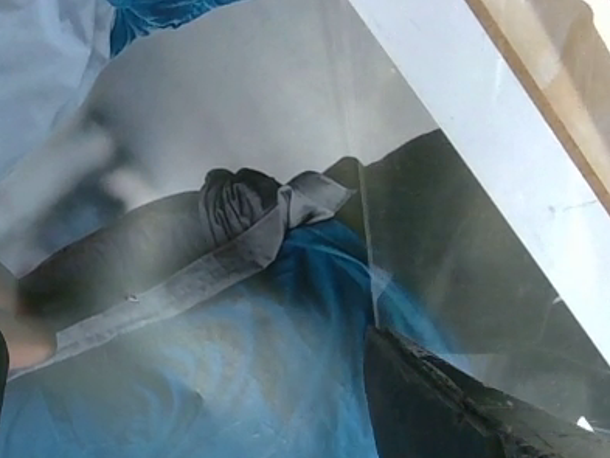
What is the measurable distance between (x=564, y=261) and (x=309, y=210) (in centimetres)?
5.4

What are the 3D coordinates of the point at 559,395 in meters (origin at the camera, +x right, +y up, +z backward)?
(0.056, -0.038, -0.162)

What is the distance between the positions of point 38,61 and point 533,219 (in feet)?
0.348

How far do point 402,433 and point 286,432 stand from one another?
4.7cm

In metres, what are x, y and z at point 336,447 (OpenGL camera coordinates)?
(0.007, -0.054, -0.166)

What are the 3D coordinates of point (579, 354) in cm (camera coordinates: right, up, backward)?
(5.9, -2.8, -15.8)

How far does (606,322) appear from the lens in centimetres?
15.6

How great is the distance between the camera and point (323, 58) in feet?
0.437

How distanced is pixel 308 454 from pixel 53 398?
6.5cm

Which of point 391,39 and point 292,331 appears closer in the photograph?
point 391,39

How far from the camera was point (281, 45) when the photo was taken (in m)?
0.132

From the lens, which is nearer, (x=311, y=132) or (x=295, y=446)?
(x=311, y=132)

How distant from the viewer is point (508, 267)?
5.93 inches

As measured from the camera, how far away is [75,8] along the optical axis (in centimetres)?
12.7

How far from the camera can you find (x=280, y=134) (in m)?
0.138

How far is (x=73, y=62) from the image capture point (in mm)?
131

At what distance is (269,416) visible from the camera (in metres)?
0.163

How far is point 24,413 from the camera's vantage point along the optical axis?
16.1 cm

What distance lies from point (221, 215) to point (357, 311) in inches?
1.47
